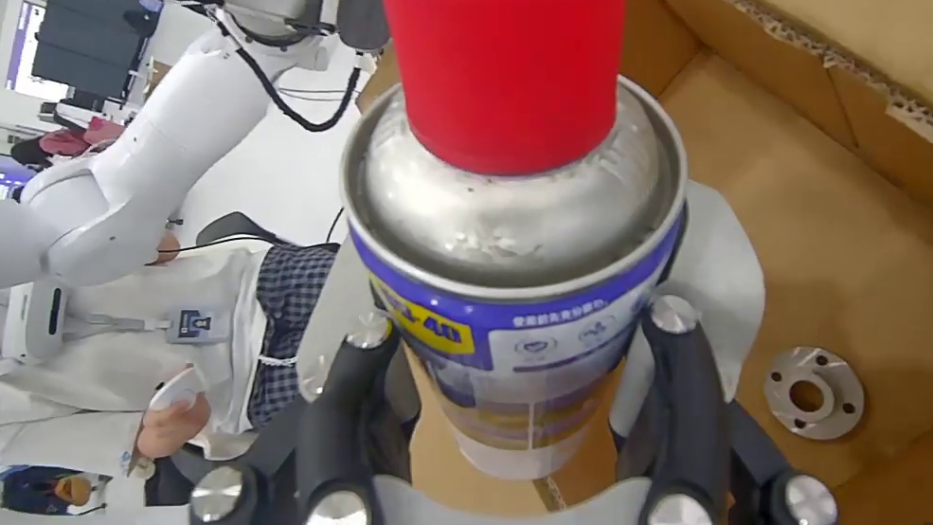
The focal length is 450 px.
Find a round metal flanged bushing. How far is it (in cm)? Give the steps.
Location: (812, 389)
Opposite edges: (764, 393), (864, 393)
Apparent size = 864 - 764 = 100 px
True size ≈ 5.7 cm
Depth = focal length · true size / apparent size = 450 · 5.7 / 100 = 25.6 cm
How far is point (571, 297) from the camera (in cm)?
7.0
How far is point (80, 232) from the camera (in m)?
0.40
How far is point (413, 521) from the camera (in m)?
0.06
